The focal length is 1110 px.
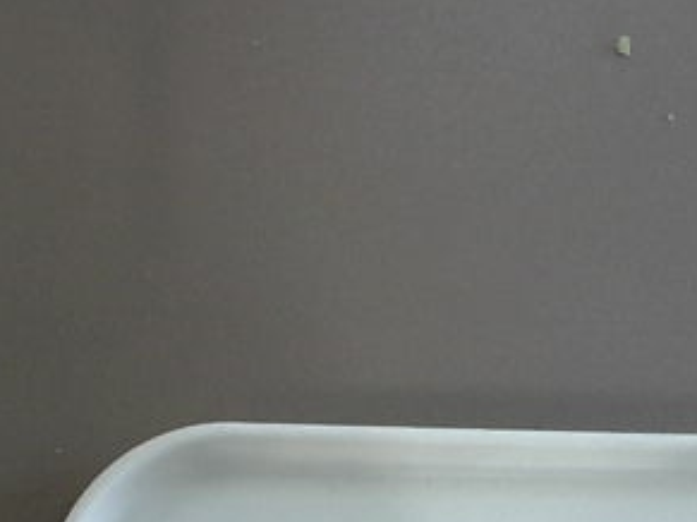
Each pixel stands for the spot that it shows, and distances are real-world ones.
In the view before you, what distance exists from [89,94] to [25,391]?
64 mm

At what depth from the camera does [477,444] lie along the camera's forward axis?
0.768 feet

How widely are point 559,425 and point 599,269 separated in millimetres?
36

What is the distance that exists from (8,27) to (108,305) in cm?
6.2

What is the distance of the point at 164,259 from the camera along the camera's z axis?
0.23 meters

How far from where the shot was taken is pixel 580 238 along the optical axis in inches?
9.97

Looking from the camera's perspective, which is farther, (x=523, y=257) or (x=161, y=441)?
(x=523, y=257)

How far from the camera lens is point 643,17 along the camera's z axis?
0.27 metres

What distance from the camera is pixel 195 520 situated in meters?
0.22

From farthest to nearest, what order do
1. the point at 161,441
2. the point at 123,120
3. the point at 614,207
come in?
the point at 614,207 → the point at 123,120 → the point at 161,441

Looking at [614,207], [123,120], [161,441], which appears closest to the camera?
[161,441]

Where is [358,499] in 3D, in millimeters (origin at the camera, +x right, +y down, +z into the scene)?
(2, 50, 231)

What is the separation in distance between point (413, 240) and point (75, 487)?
0.09 meters

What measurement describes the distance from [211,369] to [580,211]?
0.09 m

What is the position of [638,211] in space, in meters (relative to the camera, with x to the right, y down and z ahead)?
(0.064, -0.011, 0.258)

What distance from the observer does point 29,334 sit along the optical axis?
221 mm

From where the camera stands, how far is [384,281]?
0.24 meters

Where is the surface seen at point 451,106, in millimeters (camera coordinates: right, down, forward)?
(22, -34, 251)

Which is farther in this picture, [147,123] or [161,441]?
[147,123]

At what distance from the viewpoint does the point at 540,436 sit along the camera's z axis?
9.30 inches

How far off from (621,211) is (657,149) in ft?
0.06

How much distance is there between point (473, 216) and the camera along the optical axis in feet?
0.81

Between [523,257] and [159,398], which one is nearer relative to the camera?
[159,398]
